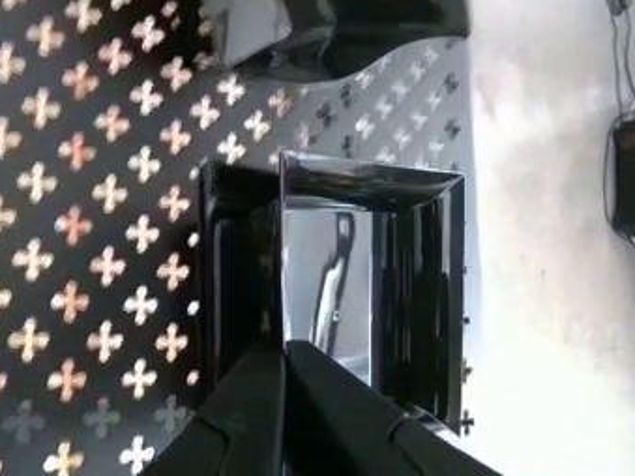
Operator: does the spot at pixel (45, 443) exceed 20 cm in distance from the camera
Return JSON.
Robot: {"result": false}
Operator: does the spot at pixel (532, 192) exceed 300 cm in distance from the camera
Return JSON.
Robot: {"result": false}
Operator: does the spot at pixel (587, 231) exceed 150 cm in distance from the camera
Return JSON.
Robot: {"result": true}
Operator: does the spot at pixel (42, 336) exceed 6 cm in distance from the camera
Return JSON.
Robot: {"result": true}
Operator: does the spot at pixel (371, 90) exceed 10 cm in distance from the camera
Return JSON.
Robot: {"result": true}
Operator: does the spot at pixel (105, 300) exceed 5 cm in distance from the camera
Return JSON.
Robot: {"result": true}
